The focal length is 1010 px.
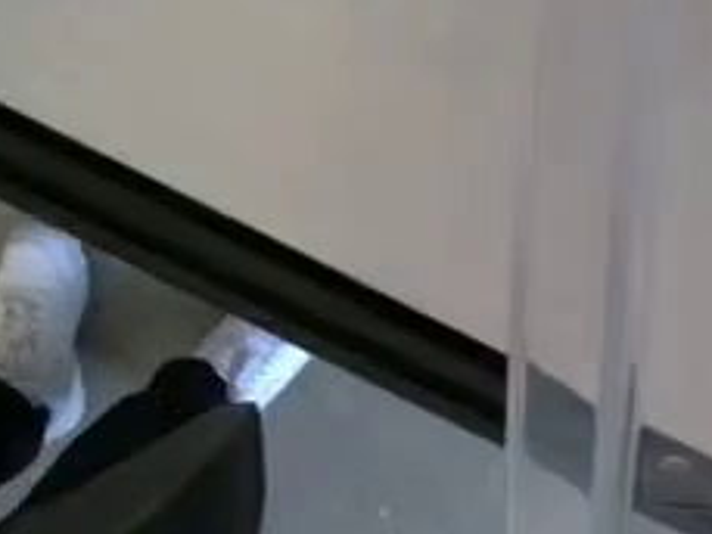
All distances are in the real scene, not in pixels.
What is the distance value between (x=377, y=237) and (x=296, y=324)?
1.39 inches

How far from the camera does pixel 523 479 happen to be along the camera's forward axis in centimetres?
28.4

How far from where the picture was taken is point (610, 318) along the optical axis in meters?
0.259

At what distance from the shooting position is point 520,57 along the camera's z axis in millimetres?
241

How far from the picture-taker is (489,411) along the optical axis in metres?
0.277

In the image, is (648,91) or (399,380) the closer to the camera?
(648,91)

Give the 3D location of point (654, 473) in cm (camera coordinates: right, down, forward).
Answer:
(8.3, 5.7, 27.1)

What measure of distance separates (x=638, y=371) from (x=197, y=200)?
127 mm

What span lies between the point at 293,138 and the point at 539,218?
66mm

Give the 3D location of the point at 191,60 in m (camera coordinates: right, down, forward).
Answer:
(-0.040, -0.052, 0.260)

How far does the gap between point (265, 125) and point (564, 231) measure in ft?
0.265

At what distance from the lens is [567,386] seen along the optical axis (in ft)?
0.880

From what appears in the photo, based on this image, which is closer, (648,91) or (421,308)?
(648,91)

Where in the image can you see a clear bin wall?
(589, 184)

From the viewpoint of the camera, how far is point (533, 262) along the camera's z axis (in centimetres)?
25.8

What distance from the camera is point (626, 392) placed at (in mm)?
265

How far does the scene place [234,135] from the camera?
26.5 cm
